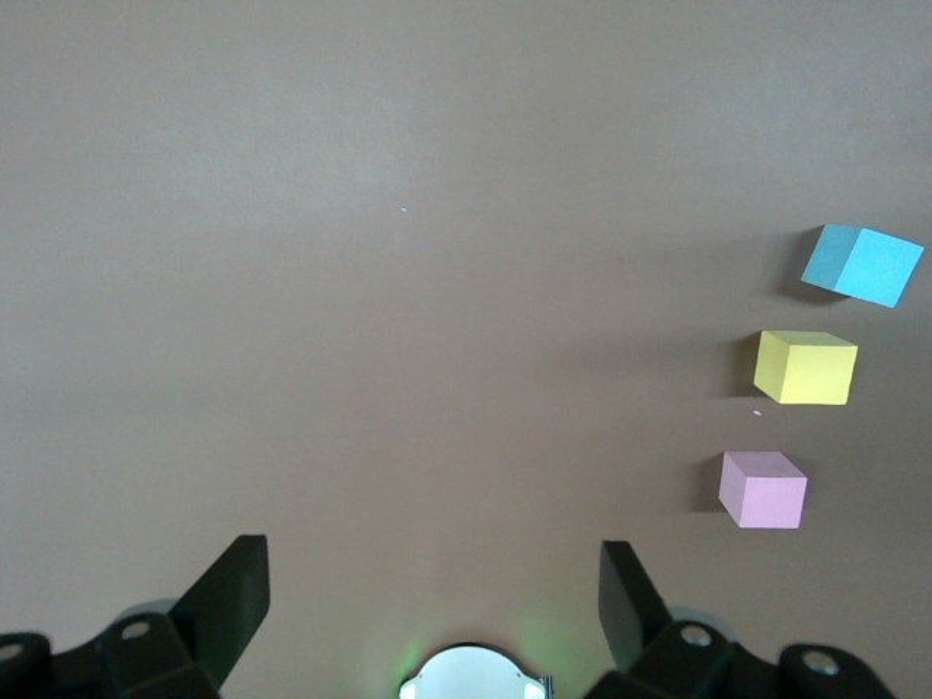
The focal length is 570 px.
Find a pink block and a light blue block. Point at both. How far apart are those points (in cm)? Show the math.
Pink block: at (762, 491), depth ≈ 57.2 cm
Light blue block: at (862, 262), depth ≈ 50.2 cm
Gap across the image ≈ 22.9 cm
Depth gap = 57.2 - 50.2 = 7.0 cm
Total distance = sqrt(gap across the image^2 + depth gap^2) = sqrt(22.9^2 + 7.0^2) = 23.9 cm
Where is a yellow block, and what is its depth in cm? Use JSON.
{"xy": [804, 367], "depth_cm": 52.8}
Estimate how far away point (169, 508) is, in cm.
68.3
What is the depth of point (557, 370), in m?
0.610
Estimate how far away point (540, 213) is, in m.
0.568
